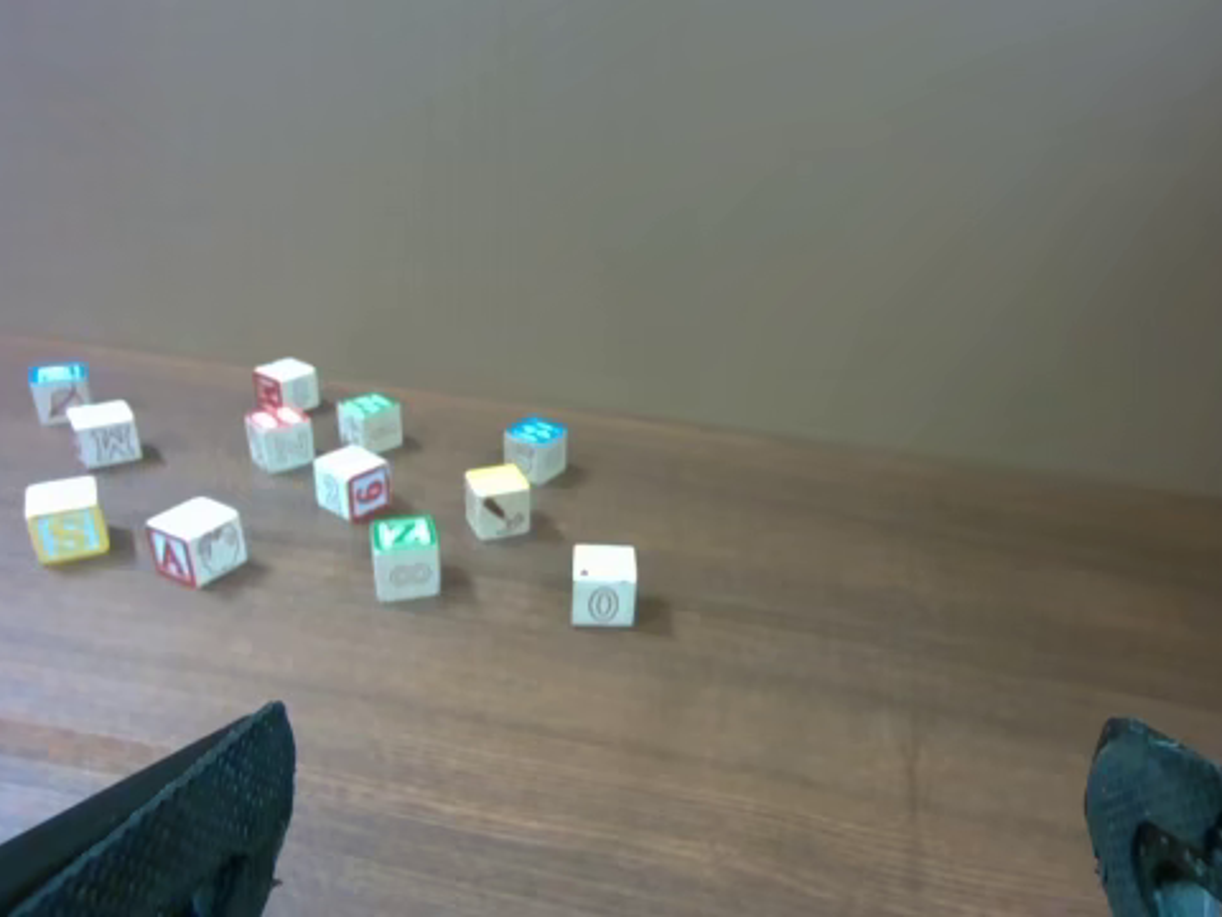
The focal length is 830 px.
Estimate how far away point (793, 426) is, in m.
0.634
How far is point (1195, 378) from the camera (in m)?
0.579
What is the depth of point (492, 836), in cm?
29.5
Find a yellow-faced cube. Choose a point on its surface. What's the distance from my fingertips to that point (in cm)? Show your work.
Where the fingertips would meet: pixel (690, 759), depth: about 9.5 cm
Yellow-faced cube: pixel (64, 500), depth: about 40.8 cm
Ahead = object depth - fingertip depth = 40.8 - 9.5 = 31.3 cm
Right of the fingertips: about -31.3 cm
Down from the fingertips: about -1.2 cm
Distance = sqrt(ahead^2 + right^2 + down^2) = sqrt(31.3^2 + (-31.3)^2 + (-1.2)^2) = 44.3 cm
